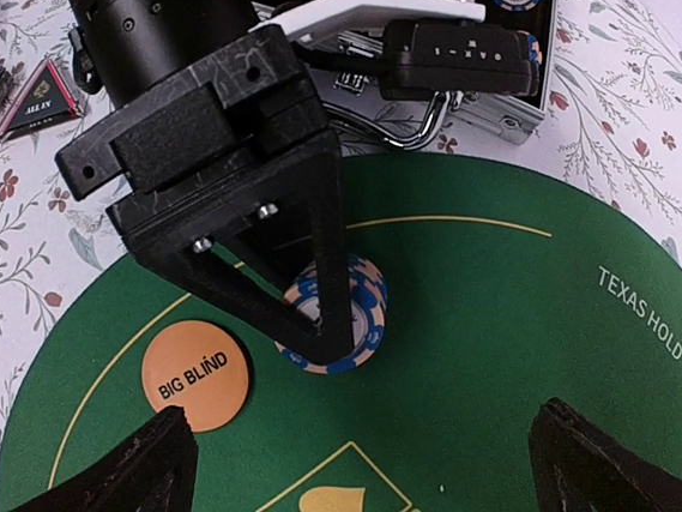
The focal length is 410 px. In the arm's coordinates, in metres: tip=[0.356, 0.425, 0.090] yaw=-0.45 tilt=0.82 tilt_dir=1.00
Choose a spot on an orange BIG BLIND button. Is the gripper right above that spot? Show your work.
Orange BIG BLIND button: at (195, 375)
Where the gripper would land: (340, 407)
Error right in the image ~ -0.062 m
Error up in the image ~ 0.011 m
Image right, in the arm's axes = (cos(yaw), sin(yaw)) = (cos(-0.45), sin(-0.45)) = (0.900, -0.435)
Image up, in the arm's axes = (-sin(yaw), cos(yaw)) = (0.435, 0.900)
Move = error right * image right + error up * image up = -0.062 * (0.900, -0.435) + 0.011 * (0.435, 0.900) = (-0.051, 0.037) m
Target = tip + move = (0.356, 0.425) + (-0.051, 0.037) = (0.305, 0.462) m
Distance to move = sqrt((-0.051)**2 + 0.037**2) = 0.063 m
Lined up (within 0.02 m)? 0.063 >= 0.02, so no
